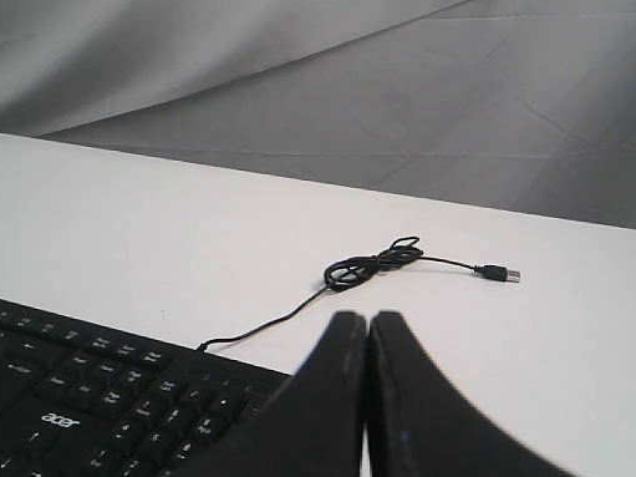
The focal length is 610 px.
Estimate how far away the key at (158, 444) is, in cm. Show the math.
True size ≈ 1.6 cm
Opposite edges: (149, 460), (165, 433)
Apparent size = √((165 - 149)² + (460 - 433)²) = 31 px
Distance from the camera = focal length × true size / apparent size = 610 × 1.6 / 31 = 31.5 cm
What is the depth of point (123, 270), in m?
0.523
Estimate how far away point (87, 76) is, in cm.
125.4
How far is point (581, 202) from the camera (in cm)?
114.0
